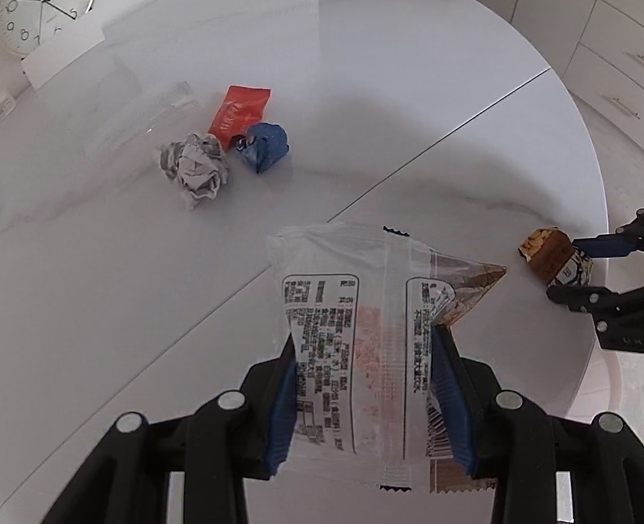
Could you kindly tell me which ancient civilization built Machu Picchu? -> Machu Picchu was built by the Inca civilization.
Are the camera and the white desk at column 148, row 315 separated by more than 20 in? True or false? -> false
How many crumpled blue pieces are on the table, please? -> There is one crumpled blue piece on the table.
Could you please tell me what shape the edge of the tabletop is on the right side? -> The edge of the tabletop is curved and rounded there.
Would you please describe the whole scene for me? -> A black gripper is holding a clear plastic package with printed labels above a white marbled table. Some crumpled scraps and a red packet lie on the table, and another black gripper at the right holds a small brown item. Pale drawers can be seen in the background.
